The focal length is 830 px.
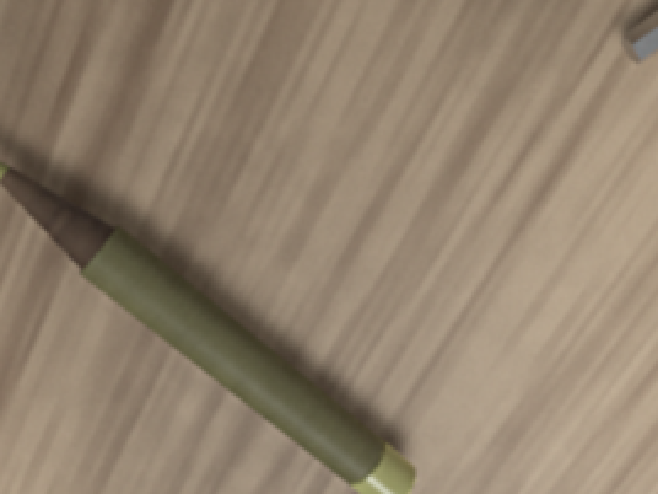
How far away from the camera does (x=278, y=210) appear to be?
0.185 m

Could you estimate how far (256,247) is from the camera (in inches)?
7.37

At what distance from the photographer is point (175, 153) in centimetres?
17.9

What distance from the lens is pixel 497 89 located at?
0.594 feet

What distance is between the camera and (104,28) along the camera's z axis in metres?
0.171

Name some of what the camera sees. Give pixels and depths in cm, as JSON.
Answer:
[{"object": "marker", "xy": [212, 340], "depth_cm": 17.9}]

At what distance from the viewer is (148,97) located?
17.5 cm
